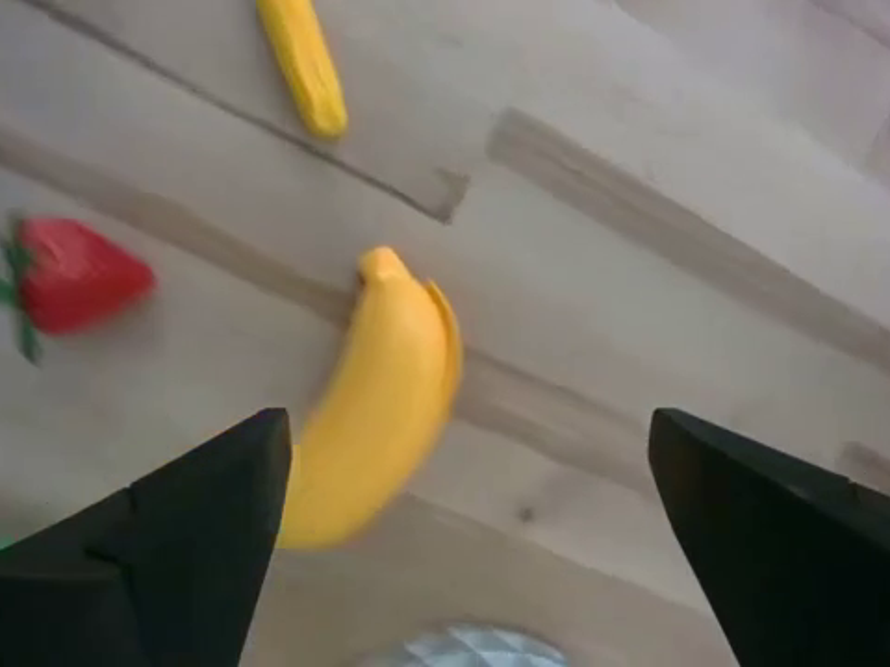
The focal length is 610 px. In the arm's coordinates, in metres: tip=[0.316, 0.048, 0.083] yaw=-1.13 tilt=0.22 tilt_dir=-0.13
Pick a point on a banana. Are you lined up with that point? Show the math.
Banana: at (373, 401)
Where the gripper would land: (437, 351)
Error right in the picture ≈ -0.019 m
Error up in the picture ≈ -0.014 m
Picture right, in the arm's axes = (cos(yaw), sin(yaw)) = (cos(-1.13), sin(-1.13)) = (0.427, -0.904)
Picture up, in the arm's axes = (-sin(yaw), cos(yaw)) = (0.904, 0.427)
Move = error right × picture right + error up × picture up = -0.019 × (0.427, -0.904) + (-0.014) × (0.904, 0.427) = (-0.021, 0.011) m
New position = tip + move = (0.316, 0.048) + (-0.021, 0.011) = (0.295, 0.059) m
Length of the move = √((-0.021)² + 0.011²) = 0.024 m
Lined up (within 0.02 m)? 0.024 ≥ 0.02, so no
